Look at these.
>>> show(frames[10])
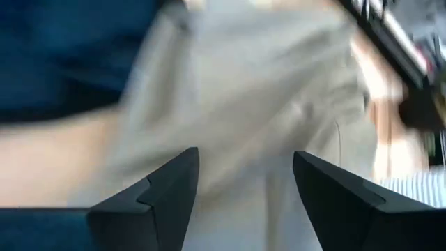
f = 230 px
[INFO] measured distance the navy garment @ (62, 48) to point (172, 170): 10.5 centimetres
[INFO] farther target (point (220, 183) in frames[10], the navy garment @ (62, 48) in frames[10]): Point (220, 183) in frames[10]
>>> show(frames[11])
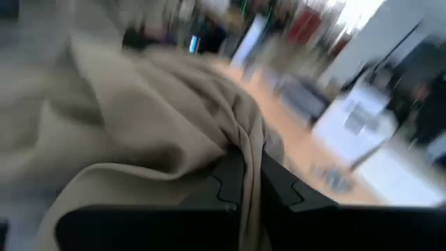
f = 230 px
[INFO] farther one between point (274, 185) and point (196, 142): Point (196, 142)
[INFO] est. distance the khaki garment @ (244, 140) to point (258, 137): 0.7 centimetres
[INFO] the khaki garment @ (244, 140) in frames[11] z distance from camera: 9.6 centimetres
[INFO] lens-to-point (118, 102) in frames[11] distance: 11.3 centimetres
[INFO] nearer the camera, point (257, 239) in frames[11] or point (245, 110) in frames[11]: Point (257, 239) in frames[11]
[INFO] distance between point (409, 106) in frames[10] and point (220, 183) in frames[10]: 42.6 centimetres
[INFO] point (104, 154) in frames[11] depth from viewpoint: 11.9 centimetres
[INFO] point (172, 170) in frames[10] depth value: 7.9 centimetres
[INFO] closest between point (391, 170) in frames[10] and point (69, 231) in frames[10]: Point (69, 231) in frames[10]
